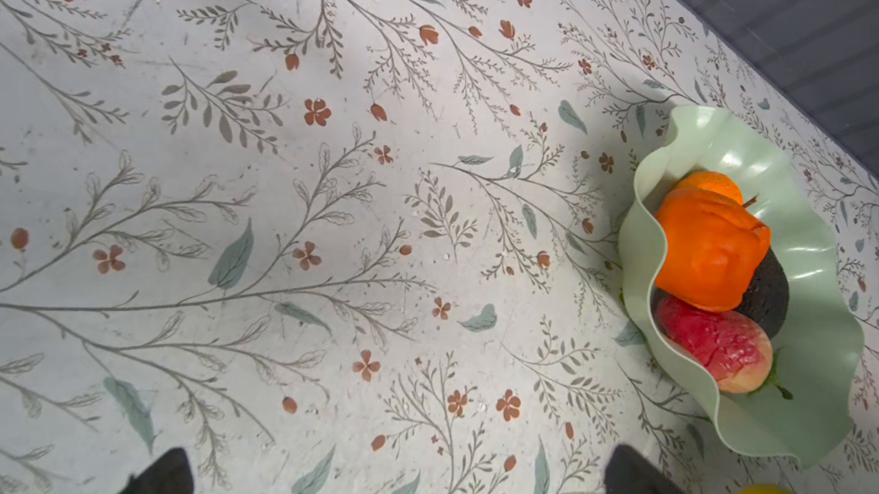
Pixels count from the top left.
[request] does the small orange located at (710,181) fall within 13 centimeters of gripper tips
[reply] No.
